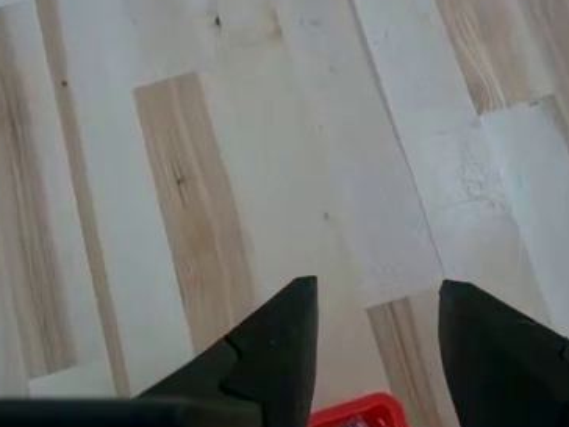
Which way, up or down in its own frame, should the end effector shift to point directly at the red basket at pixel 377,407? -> down
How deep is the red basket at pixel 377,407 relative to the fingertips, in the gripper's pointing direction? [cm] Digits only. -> 6.8
